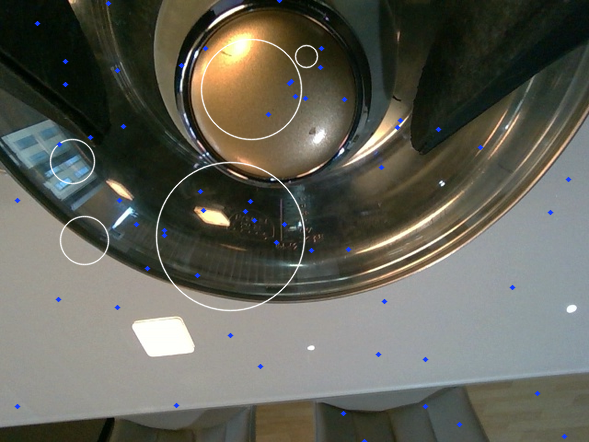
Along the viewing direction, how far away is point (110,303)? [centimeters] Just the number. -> 40.7
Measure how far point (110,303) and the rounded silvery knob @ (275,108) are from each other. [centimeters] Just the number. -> 40.0
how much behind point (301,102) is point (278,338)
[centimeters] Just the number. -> 36.8
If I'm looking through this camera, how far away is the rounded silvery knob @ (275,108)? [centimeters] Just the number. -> 8.4
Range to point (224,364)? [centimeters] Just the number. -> 48.0
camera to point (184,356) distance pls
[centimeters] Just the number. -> 46.6
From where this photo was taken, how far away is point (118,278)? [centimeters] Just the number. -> 38.5
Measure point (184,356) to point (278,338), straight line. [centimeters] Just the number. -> 12.5
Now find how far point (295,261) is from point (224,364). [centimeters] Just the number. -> 34.3
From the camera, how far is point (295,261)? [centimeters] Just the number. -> 19.7
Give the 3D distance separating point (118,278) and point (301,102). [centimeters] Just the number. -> 36.6
